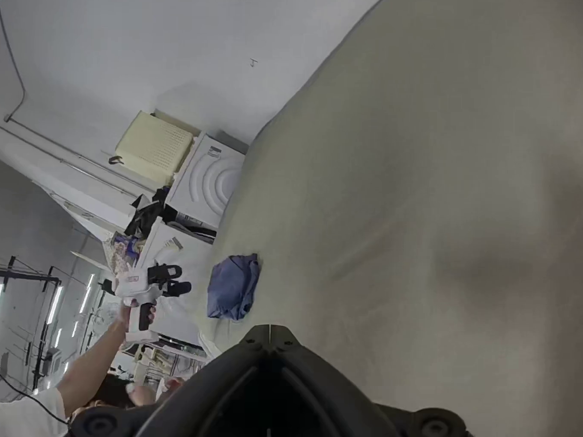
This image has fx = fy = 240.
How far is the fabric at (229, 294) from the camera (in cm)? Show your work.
Physical size ≈ 15.4 cm
Edge pixels: (224, 318), (239, 255)
Apparent size = √((239 − 224)² + (318 − 255)²) = 65 px
Distance = focal length × physical size ÷ apparent size = 240 × 15.4 ÷ 65 = 56.9 cm
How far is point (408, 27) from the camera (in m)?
0.356
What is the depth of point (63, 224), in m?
4.456
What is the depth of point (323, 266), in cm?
33.3
